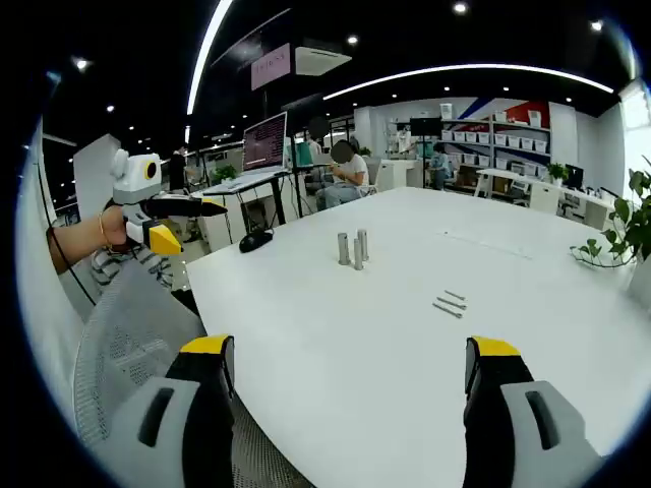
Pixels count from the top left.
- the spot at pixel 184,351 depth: 9.8 cm
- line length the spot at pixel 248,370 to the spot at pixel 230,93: 504.4 cm
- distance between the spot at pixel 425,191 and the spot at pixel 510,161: 459.5 cm
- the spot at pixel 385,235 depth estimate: 56.7 cm
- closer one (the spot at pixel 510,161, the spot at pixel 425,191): The spot at pixel 425,191
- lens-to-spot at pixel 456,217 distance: 66.5 cm
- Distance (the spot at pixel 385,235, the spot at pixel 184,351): 52.9 cm
